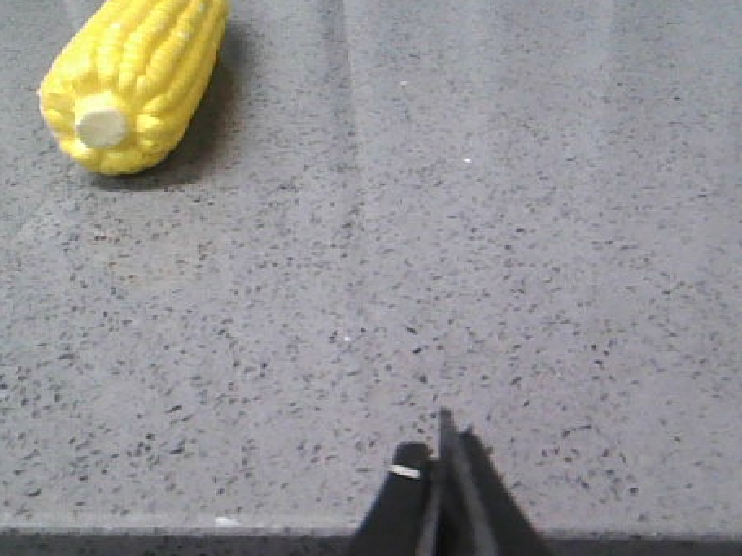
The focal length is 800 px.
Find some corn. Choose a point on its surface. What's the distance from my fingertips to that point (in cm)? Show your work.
Where the fingertips would meet: at (448, 501), depth ≈ 11.7 cm
Corn: at (124, 88), depth ≈ 26.6 cm
Ahead = object depth − fingertip depth = 26.6 − 11.7 = 14.9 cm
Right of the fingertips ≈ -10.3 cm
Down from the fingertips ≈ -9.6 cm
Distance = √(ahead² + right² + down²) = √(14.9² + (-10.3)² + (-9.6)²) = 20.5 cm
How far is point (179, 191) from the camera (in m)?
0.284
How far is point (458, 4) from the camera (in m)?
0.449
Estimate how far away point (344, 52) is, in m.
0.392
